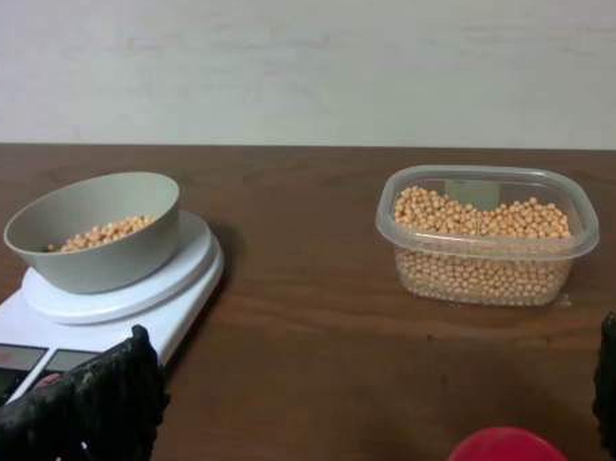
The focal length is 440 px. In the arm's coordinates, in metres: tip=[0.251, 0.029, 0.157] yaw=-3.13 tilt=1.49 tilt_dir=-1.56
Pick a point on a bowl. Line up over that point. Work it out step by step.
Bowl: at (94, 270)
Going straight down, the gripper lands: below the picture
Gap right in the picture ≈ -0.190 m
Gap up in the picture ≈ 0.171 m
Picture right, in the arm's axes = (cos(yaw), sin(yaw)) = (cos(-3.13), sin(-3.13)) = (-1.000, -0.012)
Picture up, in the arm's axes = (-sin(yaw), cos(yaw)) = (0.012, -1.000)
Move = gap right · picture right + gap up · picture up = -0.190 · (-1.000, -0.012) + 0.171 · (0.012, -1.000) = (0.192, -0.169) m
Goal = tip + move = (0.251, 0.029) + (0.192, -0.169) = (0.443, -0.140) m
Length of the move = √(0.192² + (-0.169)²) = 0.256 m
Lined up already (within 0.02 m)? 0.256 ≥ 0.02, so no
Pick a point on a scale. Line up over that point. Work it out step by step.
Scale: at (52, 327)
Going straight down, the gripper lands: below the picture
Gap right in the picture ≈ -0.237 m
Gap up in the picture ≈ 0.169 m
Picture right, in the arm's axes = (cos(yaw), sin(yaw)) = (cos(-3.13), sin(-3.13)) = (-1.000, -0.012)
Picture up, in the arm's axes = (-sin(yaw), cos(yaw)) = (0.012, -1.000)
Move = gap right · picture right + gap up · picture up = -0.237 · (-1.000, -0.012) + 0.169 · (0.012, -1.000) = (0.239, -0.166) m
Goal = tip + move = (0.251, 0.029) + (0.239, -0.166) = (0.490, -0.137) m
Length of the move = √(0.239² + (-0.166)²) = 0.291 m
Lined up already (within 0.02 m)? 0.291 ≥ 0.02, so no
